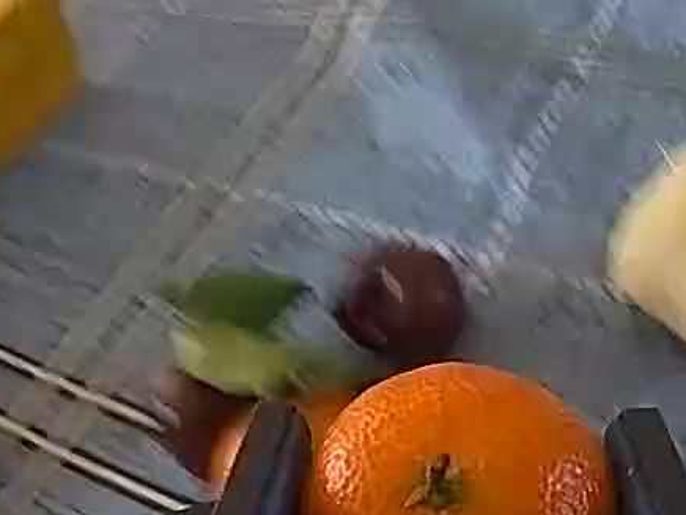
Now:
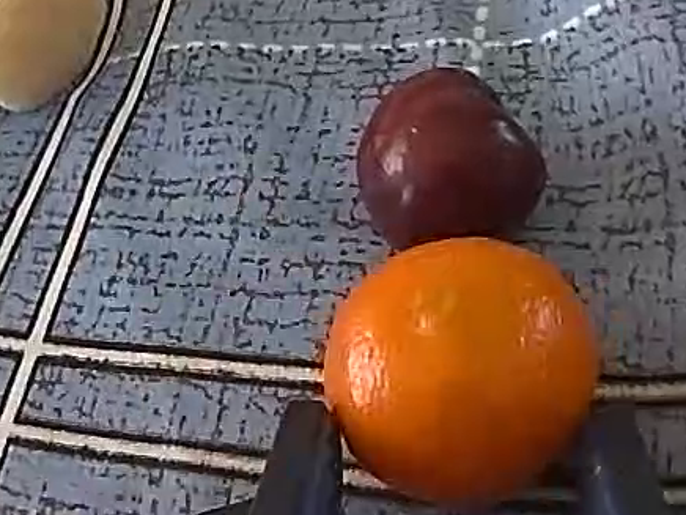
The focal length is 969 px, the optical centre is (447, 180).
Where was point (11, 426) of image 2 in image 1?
out of view
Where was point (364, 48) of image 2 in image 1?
out of view
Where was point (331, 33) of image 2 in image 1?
out of view
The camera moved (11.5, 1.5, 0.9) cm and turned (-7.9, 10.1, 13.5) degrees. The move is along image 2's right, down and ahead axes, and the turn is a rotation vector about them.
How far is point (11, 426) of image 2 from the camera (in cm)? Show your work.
In image 1: out of view, so can't triangulate
Estimated depth ≈ 14.4 cm
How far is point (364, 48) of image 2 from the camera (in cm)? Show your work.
In image 1: out of view, so can't triangulate
Estimated depth ≈ 18.4 cm
